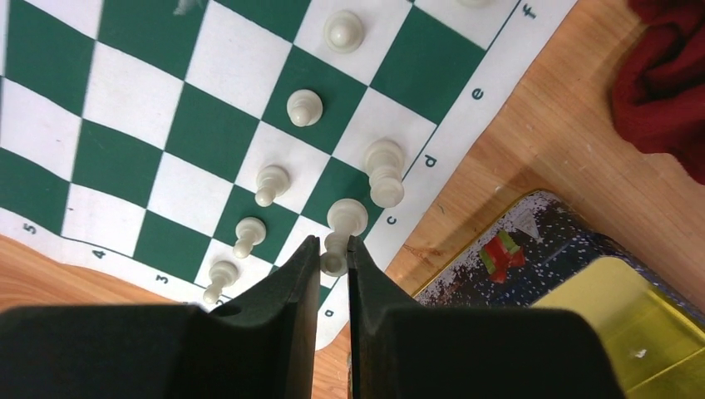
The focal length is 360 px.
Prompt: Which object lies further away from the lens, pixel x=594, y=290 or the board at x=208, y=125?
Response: Pixel x=594, y=290 is deeper.

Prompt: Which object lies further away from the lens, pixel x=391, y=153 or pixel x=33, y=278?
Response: Pixel x=33, y=278 is deeper.

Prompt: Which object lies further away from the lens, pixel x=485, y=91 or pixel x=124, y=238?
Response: Pixel x=124, y=238 is deeper.

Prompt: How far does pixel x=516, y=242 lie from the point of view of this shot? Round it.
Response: Its depth is about 17 cm.

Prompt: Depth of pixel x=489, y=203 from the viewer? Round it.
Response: Its depth is about 18 cm.

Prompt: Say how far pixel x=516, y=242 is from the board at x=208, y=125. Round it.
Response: I'd say 15 cm.

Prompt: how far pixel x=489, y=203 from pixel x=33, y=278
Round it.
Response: Just about 27 cm.

